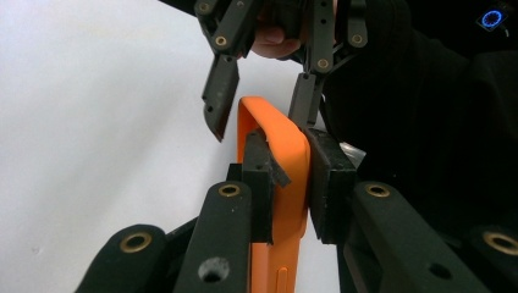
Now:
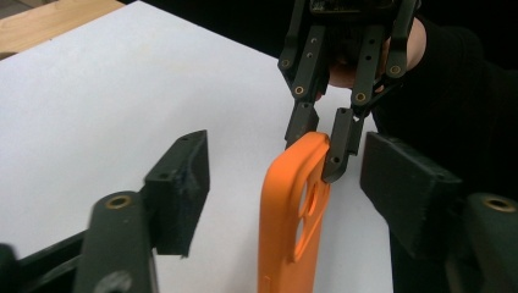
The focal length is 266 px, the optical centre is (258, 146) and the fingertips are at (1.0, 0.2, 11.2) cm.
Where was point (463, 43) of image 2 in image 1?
[394, 6]
